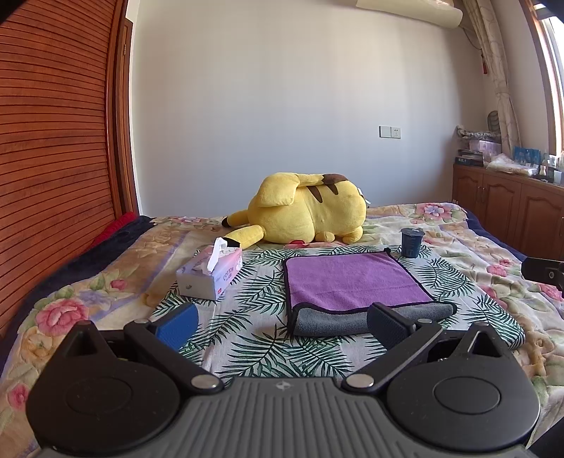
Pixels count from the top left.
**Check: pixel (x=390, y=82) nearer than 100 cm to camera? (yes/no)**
no

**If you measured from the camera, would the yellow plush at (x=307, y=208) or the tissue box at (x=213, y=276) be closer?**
the tissue box

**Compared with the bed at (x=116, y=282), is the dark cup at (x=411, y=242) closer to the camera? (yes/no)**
no

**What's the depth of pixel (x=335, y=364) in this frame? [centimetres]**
31.2 cm

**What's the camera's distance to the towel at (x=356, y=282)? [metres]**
0.524 m

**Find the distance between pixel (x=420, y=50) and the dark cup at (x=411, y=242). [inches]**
71.7 in

